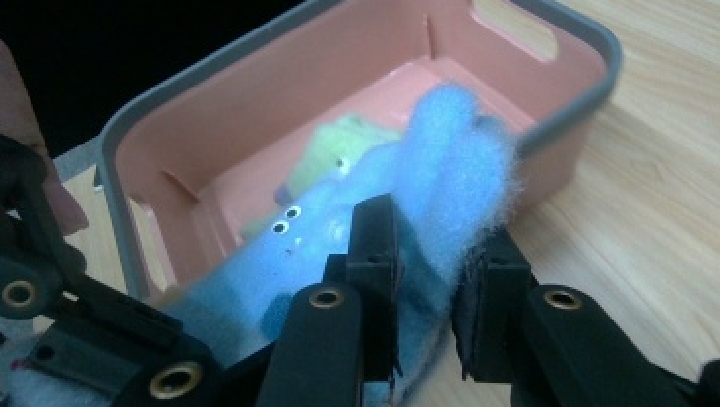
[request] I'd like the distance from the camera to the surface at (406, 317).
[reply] 9.0cm.
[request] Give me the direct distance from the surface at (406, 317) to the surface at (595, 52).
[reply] 20.4cm.
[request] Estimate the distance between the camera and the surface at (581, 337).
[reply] 6.0cm.
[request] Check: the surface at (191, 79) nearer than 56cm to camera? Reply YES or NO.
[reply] YES.
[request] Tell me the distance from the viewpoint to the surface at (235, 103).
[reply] 32.0cm.
